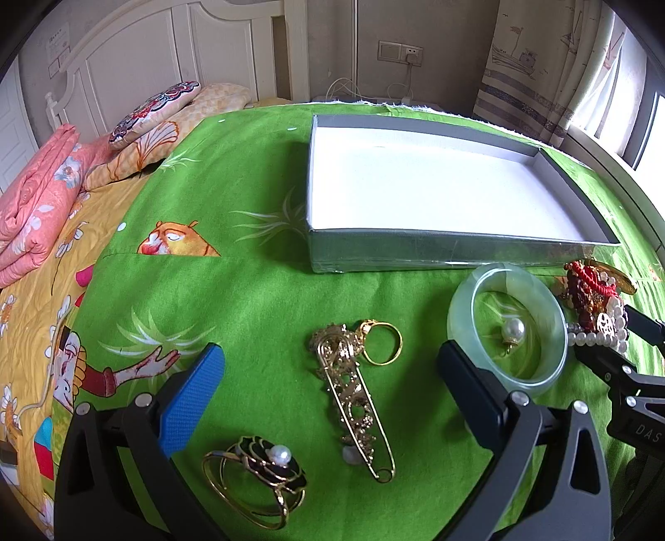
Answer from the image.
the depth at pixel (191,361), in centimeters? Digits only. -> 11.0
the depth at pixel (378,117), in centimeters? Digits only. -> 21.9
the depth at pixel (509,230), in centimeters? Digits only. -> 16.3
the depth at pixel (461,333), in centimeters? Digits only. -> 10.3
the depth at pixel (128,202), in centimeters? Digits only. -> 48.5
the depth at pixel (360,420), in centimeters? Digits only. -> 9.5
